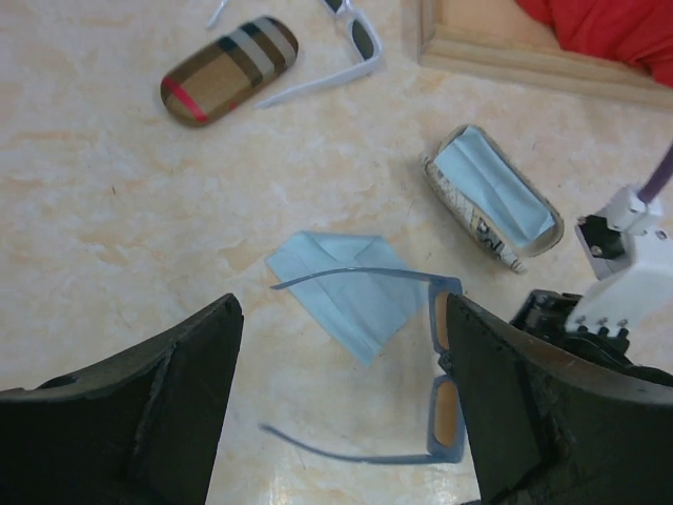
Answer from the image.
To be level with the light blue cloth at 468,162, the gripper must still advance 28.2 cm.
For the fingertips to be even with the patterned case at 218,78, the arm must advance 30.9 cm.
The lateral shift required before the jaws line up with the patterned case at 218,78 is 12.6 cm left.
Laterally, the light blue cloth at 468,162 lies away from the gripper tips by 13.4 cm right.
